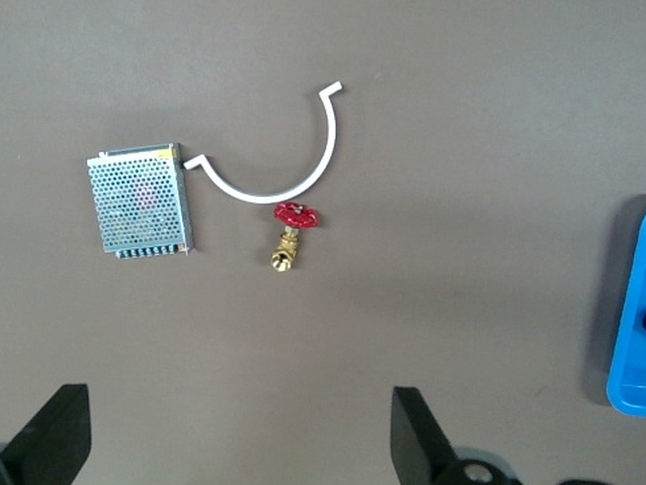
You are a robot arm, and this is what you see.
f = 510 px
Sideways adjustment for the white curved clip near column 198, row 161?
It comes to 7.5 cm to the left.
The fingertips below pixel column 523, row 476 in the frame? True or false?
False.
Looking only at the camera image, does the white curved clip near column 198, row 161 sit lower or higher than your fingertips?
The white curved clip near column 198, row 161 is higher in the camera image.
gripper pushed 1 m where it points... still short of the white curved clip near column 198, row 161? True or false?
False
